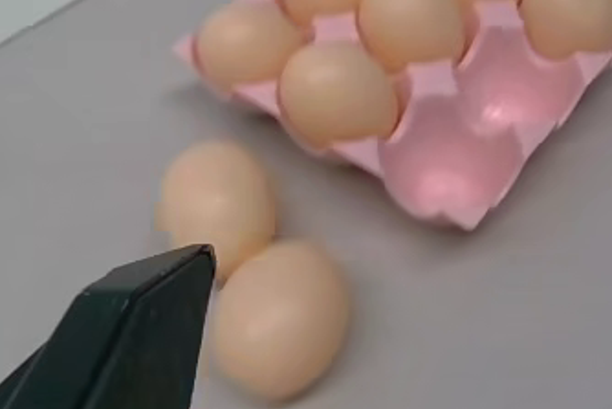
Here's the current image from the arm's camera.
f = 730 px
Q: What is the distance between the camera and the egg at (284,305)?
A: The depth is 193 mm.
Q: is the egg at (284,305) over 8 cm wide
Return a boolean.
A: false
